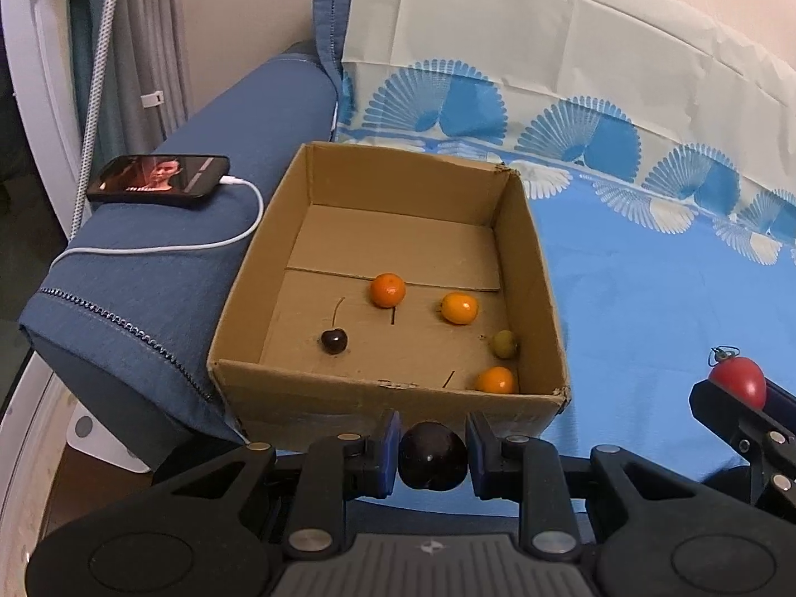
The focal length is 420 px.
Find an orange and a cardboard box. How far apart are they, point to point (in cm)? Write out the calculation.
Orange: at (385, 290), depth: about 44.6 cm
Cardboard box: at (351, 214), depth: about 54.7 cm
Gap across the image: about 12.7 cm
Depth gap = 54.7 - 44.6 = 10.1 cm
Straight-line distance = sqrt(gap across the image^2 + depth gap^2) = sqrt(12.7^2 + 10.1^2) = 16.2 cm
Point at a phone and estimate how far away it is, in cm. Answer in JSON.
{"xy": [131, 179], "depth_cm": 32.1}
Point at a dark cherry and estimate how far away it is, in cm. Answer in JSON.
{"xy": [432, 461], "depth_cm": 12.2}
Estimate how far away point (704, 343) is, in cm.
53.2
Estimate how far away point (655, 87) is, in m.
0.639
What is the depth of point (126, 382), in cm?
23.7
